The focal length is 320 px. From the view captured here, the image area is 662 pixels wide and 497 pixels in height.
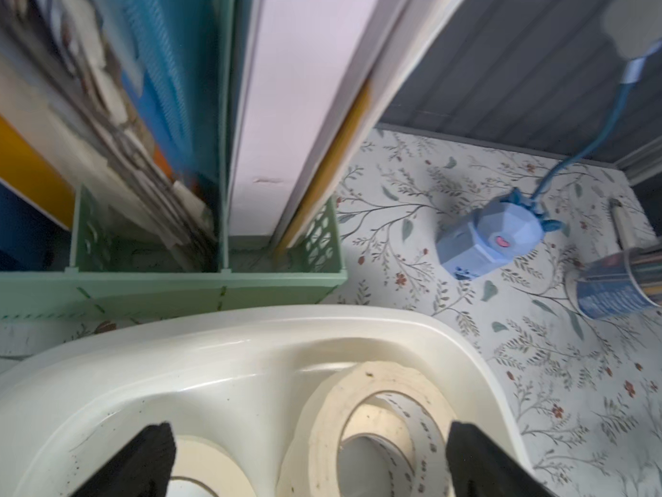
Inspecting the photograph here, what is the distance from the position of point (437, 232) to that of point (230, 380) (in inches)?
10.99

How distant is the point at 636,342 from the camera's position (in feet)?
1.467

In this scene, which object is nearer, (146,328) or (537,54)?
(146,328)

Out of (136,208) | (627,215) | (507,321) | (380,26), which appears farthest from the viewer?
(627,215)

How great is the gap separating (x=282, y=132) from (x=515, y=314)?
0.352 m

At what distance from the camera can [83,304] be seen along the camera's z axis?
0.198 meters

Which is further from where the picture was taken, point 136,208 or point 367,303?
point 367,303

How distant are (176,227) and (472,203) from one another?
1.231ft

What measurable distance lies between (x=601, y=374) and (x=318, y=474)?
1.278ft

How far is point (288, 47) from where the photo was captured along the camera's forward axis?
12.6 cm

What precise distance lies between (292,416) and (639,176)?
2.487 feet

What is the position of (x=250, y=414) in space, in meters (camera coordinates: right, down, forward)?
(-0.064, 0.122, 0.245)

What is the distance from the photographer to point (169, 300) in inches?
8.38

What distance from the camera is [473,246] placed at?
337mm

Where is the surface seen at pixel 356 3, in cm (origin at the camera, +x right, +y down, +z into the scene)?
(0.8, -8.0, 11.6)

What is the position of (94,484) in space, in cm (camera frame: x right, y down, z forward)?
(-5.1, 4.8, 6.4)

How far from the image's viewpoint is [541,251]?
1.487 feet

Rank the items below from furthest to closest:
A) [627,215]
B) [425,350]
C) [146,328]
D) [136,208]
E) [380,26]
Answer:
[627,215], [425,350], [136,208], [146,328], [380,26]

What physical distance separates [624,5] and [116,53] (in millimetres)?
299

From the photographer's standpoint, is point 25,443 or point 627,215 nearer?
point 25,443

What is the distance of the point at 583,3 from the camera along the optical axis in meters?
0.370

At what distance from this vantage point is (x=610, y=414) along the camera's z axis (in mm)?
382

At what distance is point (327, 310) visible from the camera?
207 mm
